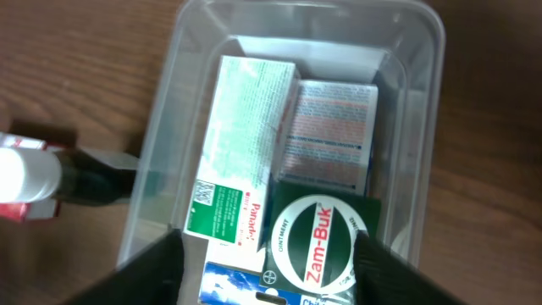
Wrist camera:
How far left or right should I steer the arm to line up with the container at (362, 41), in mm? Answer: 50 millimeters to the right.
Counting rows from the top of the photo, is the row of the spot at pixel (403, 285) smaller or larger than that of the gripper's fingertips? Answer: Larger.
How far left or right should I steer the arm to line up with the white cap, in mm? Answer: 122 millimeters to the left.
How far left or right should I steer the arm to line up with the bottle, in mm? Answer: 117 millimeters to the left.
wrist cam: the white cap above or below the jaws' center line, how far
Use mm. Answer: 5 millimeters up.
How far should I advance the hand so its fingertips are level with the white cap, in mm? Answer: 50 millimeters.
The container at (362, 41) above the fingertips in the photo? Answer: Yes.
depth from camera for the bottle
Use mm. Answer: 162 millimeters.
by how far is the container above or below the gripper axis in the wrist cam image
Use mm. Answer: 63 millimeters up.
